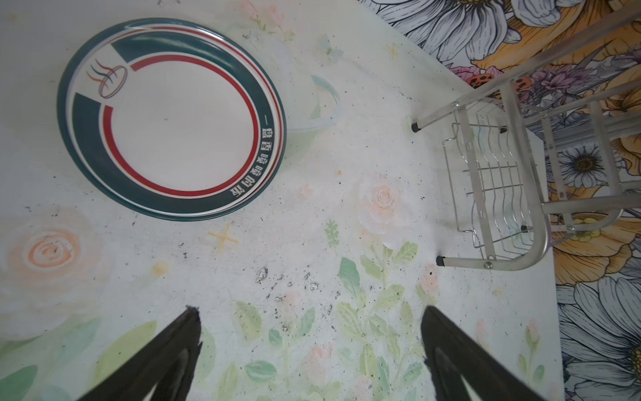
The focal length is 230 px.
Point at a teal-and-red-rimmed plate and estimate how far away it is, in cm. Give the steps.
Position in the image: (174, 118)
Opposite edges: (130, 208), (213, 30)
Size in the image = √((213 − 130)² + (208 − 30)²) = 196 px
Real size ≈ 19.8 cm
Distance = focal length × real size ÷ size in the image = 230 × 19.8 ÷ 196 = 23.2 cm
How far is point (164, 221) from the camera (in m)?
0.233
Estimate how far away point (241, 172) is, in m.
0.253
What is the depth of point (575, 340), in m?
0.560
